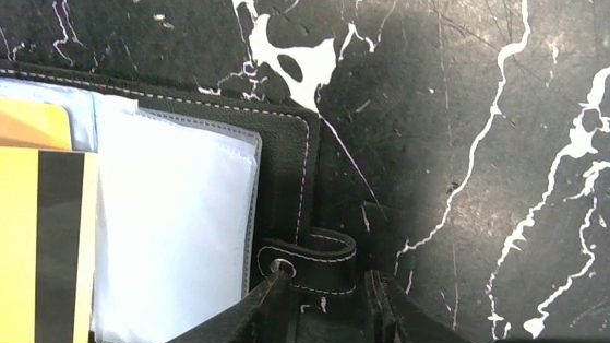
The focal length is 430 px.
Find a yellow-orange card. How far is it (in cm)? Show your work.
Position in the image: (30, 125)
Opposite edges: (34, 147), (37, 103)
Size in the image = sqrt((37 - 34)^2 + (147 - 103)^2) = 44 px
Real size: about 1.4 cm
Distance from the camera = focal length * real size / size in the image = 430 * 1.4 / 44 = 13.7 cm
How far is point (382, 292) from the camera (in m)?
0.120
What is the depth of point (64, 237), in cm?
14.4
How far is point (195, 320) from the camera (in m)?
0.158
